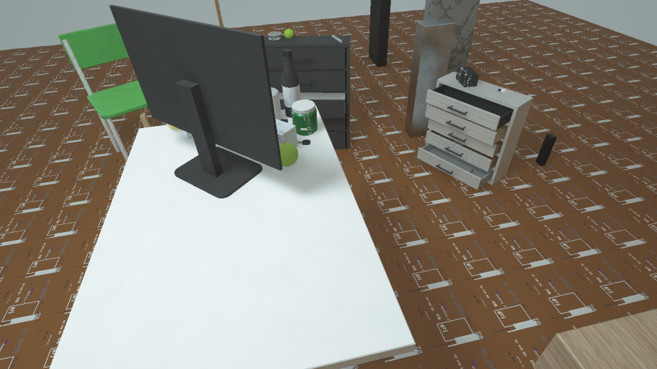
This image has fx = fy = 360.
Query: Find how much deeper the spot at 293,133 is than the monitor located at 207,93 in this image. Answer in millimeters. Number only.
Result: 239
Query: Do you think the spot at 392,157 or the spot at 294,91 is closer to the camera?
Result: spot at 294,91
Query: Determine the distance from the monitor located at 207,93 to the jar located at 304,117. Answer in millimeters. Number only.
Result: 354
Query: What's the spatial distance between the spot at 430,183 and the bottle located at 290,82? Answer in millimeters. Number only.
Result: 1389
